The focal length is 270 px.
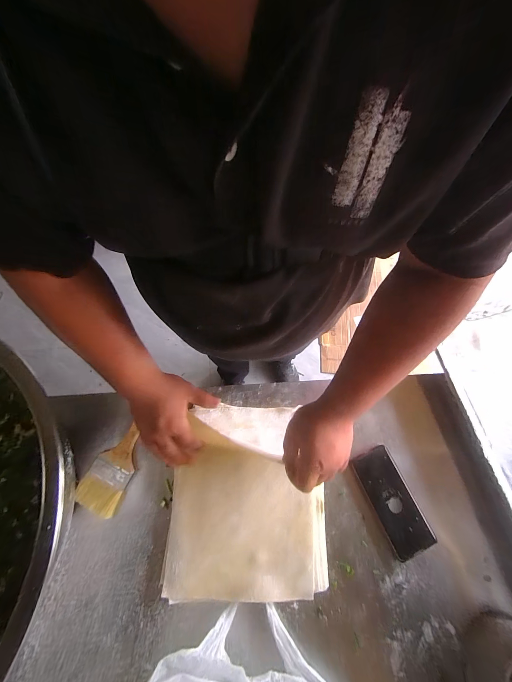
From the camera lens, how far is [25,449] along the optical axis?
0.376 m

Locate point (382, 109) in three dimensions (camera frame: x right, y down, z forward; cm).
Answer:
(6.9, -12.5, 14.5)

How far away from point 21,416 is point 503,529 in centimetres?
78.1

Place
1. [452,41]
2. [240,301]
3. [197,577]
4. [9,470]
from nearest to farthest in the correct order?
1. [452,41]
2. [240,301]
3. [9,470]
4. [197,577]

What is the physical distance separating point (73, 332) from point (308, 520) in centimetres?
44.9

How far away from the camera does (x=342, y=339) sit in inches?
53.57

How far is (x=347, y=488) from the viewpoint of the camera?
46.4cm

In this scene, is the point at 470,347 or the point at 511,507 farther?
the point at 470,347

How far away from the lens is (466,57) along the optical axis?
0.126m

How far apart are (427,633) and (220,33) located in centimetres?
70.5

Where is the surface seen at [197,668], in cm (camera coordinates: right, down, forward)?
(-7.1, 39.8, 32.8)

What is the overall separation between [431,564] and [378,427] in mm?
213

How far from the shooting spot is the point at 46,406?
35.5 centimetres

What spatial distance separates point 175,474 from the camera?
0.466 metres

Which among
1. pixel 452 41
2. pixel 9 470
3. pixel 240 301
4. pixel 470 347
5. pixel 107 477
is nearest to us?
pixel 452 41

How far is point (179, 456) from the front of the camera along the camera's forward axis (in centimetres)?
41.8

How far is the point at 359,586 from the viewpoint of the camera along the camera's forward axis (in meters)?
0.416

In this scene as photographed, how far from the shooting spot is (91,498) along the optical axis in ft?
1.448

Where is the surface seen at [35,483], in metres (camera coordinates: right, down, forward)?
(-0.293, 0.190, 0.363)

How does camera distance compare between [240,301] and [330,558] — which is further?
[330,558]

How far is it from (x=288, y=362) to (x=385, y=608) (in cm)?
90.4

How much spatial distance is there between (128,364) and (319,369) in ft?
3.582
